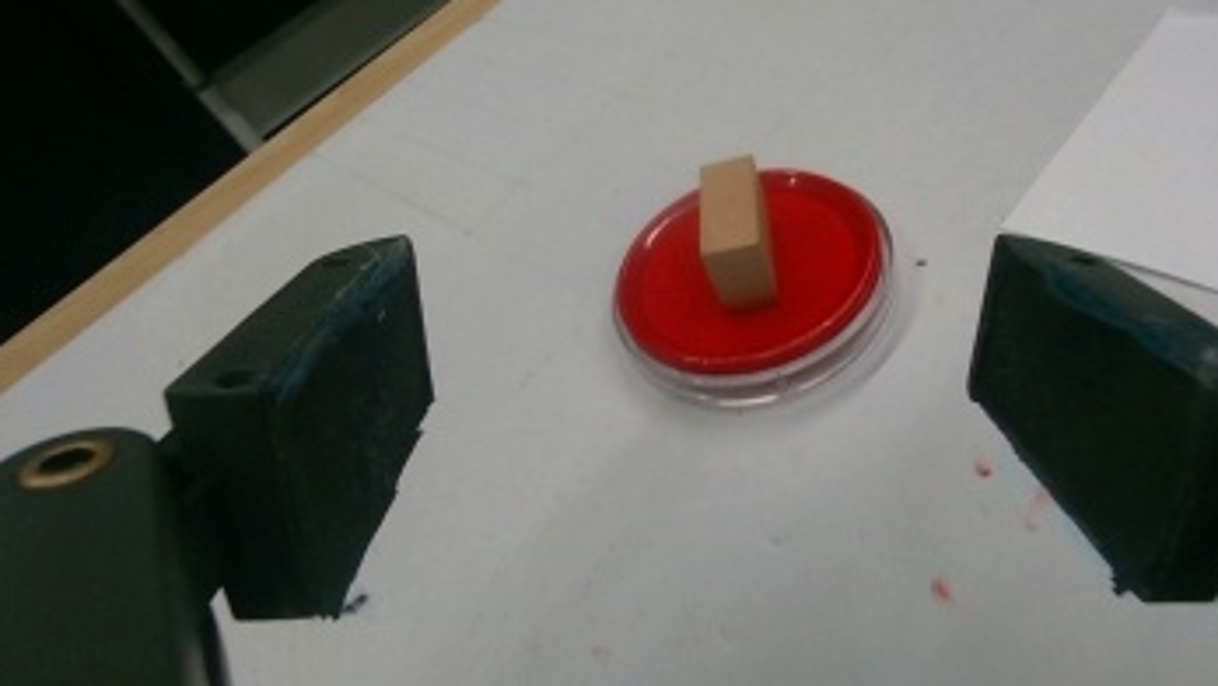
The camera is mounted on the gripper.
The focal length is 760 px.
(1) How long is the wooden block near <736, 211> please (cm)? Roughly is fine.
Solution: 4cm
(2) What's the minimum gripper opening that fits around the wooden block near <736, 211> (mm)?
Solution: 16mm
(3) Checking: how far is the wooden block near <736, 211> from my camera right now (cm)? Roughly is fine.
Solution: 19cm
